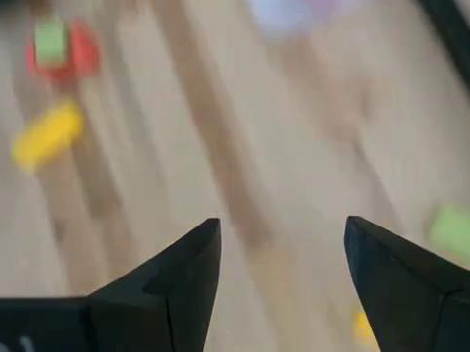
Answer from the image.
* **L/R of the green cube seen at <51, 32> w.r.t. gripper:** left
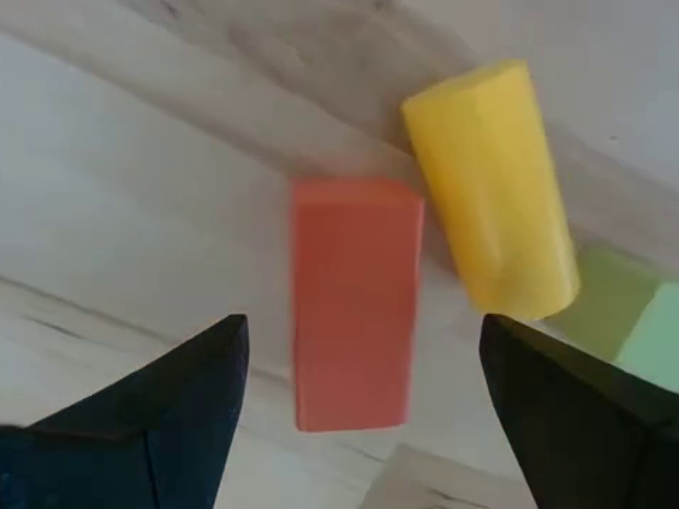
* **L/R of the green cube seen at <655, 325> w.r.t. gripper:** right
